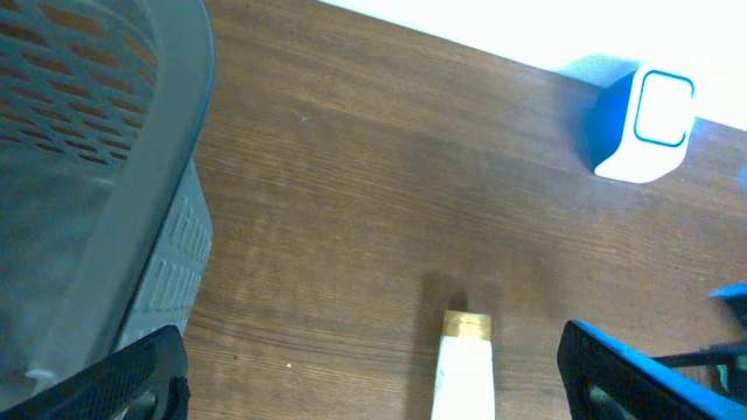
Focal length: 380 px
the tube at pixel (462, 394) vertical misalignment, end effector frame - Down: 9.8 inches.
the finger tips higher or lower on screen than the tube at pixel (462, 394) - Higher.
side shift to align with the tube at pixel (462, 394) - Right: 3.3 inches.
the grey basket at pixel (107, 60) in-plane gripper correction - Left: 5.7 inches, up: 2.2 inches.
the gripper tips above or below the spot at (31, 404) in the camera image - Above.
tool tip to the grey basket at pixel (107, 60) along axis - 5.9 inches.
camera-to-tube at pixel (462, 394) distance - 14.4 inches.
